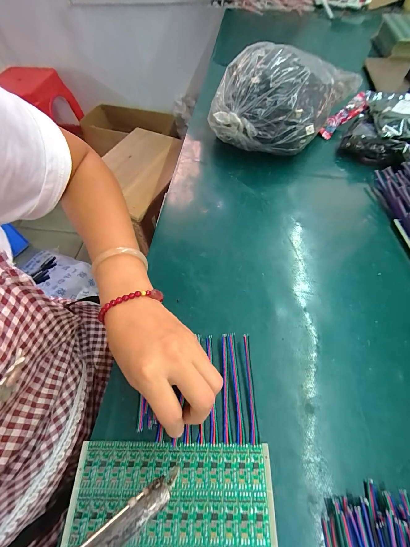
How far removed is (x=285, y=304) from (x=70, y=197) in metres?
0.29

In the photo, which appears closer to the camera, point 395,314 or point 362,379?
point 362,379

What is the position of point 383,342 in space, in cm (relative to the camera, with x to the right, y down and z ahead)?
(19.8, 7.6, 26.6)

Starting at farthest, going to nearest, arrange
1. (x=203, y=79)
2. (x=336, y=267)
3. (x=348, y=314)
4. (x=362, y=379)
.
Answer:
(x=203, y=79), (x=336, y=267), (x=348, y=314), (x=362, y=379)

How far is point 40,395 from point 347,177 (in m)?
0.55

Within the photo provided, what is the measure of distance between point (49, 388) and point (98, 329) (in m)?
0.12

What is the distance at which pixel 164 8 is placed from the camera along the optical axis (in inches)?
39.71

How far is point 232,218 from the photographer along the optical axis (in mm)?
358

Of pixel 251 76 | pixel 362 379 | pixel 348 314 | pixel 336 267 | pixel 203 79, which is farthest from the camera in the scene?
pixel 203 79

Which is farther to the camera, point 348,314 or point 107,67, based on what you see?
point 107,67

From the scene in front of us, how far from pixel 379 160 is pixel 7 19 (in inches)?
67.32

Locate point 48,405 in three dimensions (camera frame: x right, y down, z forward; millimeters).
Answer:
(-162, 137, 249)

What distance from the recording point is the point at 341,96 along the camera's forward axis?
40.2 centimetres

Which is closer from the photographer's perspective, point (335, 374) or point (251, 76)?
point (335, 374)

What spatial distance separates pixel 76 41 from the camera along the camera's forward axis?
3.733 feet

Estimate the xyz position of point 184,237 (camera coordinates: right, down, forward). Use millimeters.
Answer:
(-28, -50, 332)

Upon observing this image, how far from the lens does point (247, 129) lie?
38.1cm

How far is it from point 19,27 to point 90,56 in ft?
1.04

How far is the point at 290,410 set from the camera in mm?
232

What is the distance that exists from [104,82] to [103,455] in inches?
64.36

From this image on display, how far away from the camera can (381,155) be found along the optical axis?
0.41 m

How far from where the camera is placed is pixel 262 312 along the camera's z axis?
0.28m

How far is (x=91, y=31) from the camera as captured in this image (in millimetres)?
1106
